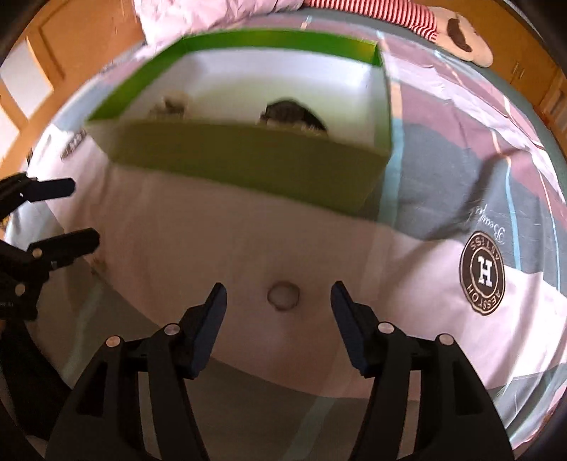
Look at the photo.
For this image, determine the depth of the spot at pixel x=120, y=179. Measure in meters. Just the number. 0.187
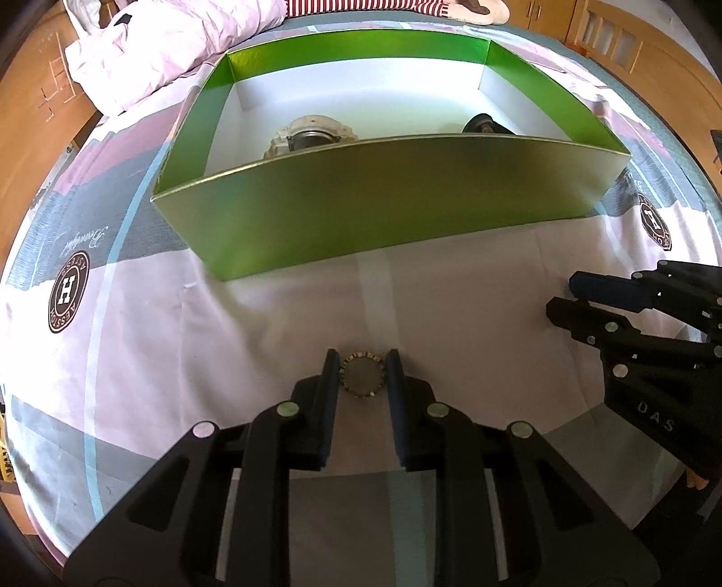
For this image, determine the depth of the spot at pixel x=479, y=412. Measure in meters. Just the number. 0.113
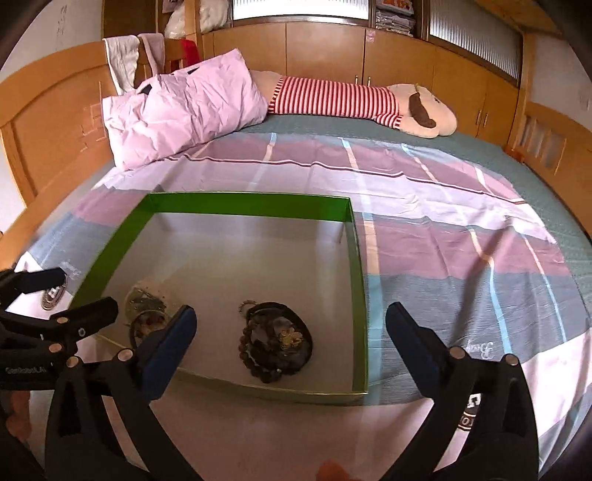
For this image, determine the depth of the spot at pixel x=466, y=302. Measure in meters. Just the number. 0.216
